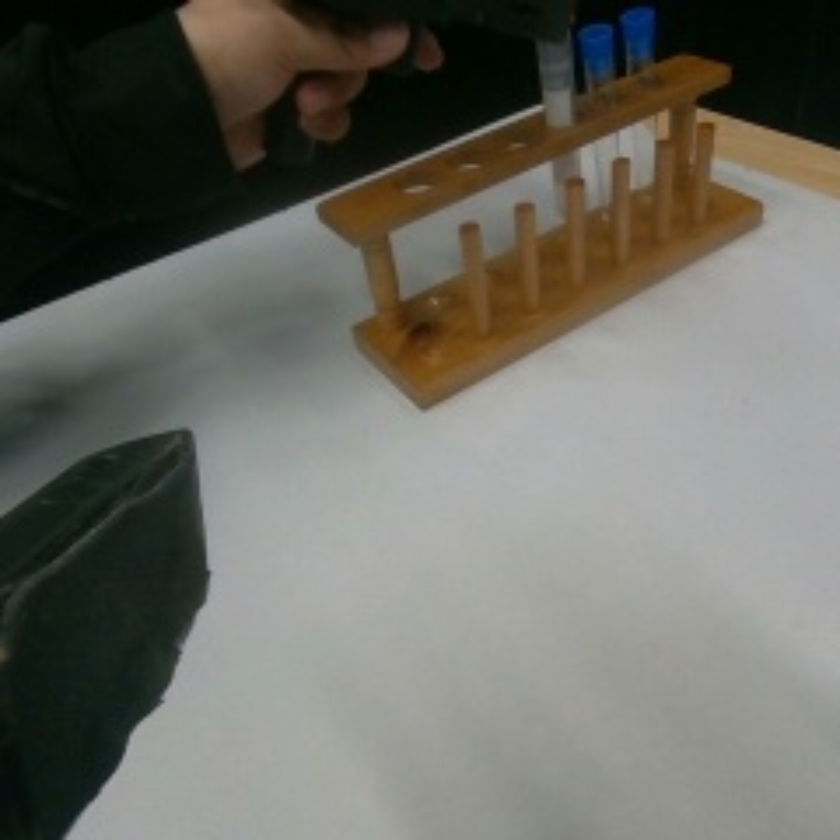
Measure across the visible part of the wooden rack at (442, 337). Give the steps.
True span ≈ 19.3 cm
Opposite edges: (375, 304), (709, 160)
Span in pixels = √((709 − 375)² + (304 − 160)²) = 364 px
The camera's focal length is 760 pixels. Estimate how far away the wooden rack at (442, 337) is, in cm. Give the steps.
Depth = focal length × true span / span in pixels = 760 × 19.3 / 364 = 40.3 cm
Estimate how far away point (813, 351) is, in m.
0.360
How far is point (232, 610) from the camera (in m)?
0.289
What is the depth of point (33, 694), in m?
0.059
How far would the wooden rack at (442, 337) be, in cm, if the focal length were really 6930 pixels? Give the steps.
Depth = focal length × true span / span in pixels = 6930 × 19.3 / 364 = 367.4 cm
